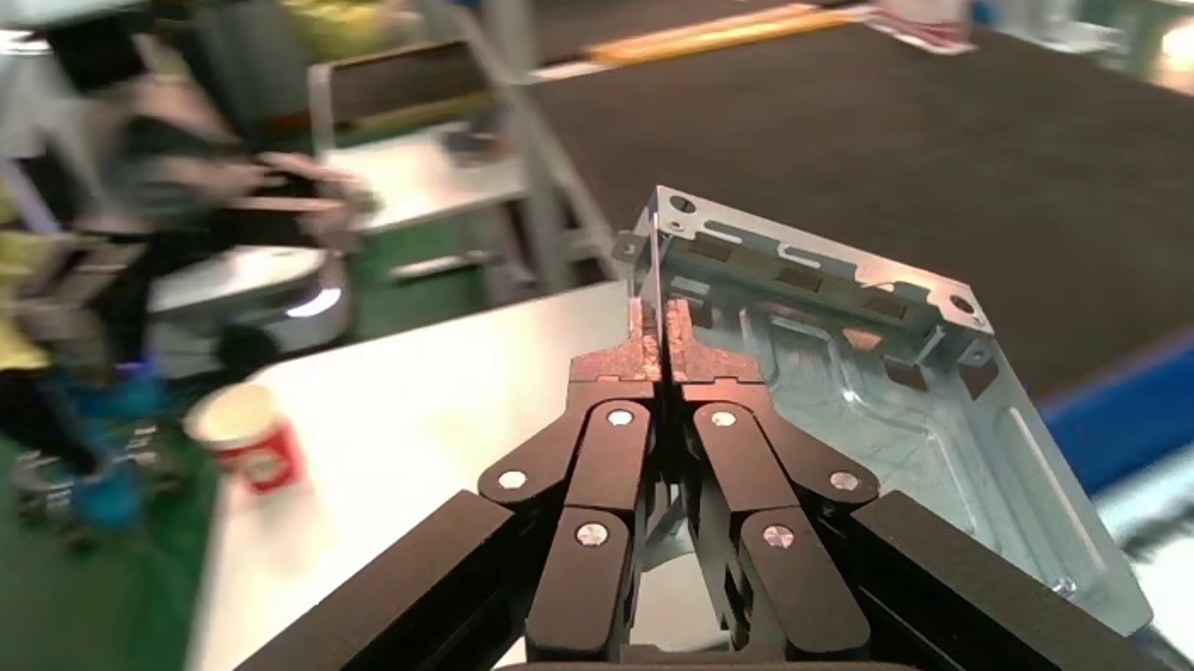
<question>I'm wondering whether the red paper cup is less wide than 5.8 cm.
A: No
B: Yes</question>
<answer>A</answer>
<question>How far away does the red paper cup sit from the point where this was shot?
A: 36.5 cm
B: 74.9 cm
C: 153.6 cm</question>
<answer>B</answer>
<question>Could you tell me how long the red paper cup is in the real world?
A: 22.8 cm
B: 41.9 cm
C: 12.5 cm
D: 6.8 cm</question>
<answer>C</answer>
